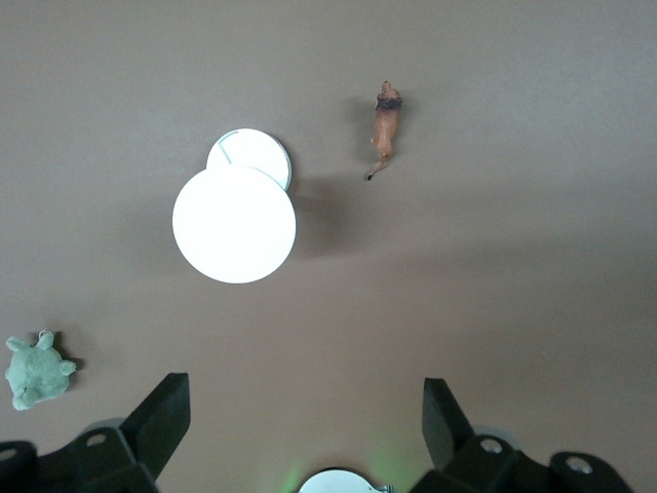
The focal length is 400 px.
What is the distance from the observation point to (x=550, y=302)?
2.096 feet

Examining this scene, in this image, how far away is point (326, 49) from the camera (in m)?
0.560

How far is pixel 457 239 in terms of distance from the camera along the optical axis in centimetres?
61.8

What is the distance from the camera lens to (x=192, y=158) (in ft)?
1.956

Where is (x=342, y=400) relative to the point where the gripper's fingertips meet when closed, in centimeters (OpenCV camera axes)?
(2.9, 19.4, 51.9)

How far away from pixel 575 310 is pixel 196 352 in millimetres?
628

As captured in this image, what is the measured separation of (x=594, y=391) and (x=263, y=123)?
70.3cm

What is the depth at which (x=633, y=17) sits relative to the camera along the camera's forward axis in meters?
0.546

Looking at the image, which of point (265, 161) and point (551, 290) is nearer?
point (265, 161)

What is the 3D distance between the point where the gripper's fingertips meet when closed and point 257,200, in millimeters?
247

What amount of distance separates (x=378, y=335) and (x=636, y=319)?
0.423 metres

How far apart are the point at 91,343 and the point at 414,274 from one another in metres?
0.550

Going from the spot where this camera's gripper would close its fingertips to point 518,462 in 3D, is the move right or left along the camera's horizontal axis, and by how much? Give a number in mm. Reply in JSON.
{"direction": "right", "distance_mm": 58}

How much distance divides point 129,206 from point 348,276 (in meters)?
0.357

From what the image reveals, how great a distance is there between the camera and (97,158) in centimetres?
59.8

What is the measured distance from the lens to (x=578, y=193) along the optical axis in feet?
1.968

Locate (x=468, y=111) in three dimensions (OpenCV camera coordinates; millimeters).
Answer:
(199, -203, 576)

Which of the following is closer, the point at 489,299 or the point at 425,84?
the point at 425,84

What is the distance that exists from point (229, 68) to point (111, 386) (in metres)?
0.562

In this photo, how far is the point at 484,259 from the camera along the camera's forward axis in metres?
0.625

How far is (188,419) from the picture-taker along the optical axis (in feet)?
0.493

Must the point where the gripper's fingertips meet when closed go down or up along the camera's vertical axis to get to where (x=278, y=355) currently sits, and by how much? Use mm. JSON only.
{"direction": "down", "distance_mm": 113}

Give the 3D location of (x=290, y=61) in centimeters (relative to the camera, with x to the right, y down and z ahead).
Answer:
(-5.9, -27.0, 56.4)

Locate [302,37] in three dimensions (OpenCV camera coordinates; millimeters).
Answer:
(-41, -301, 557)

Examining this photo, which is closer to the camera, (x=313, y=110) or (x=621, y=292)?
(x=313, y=110)
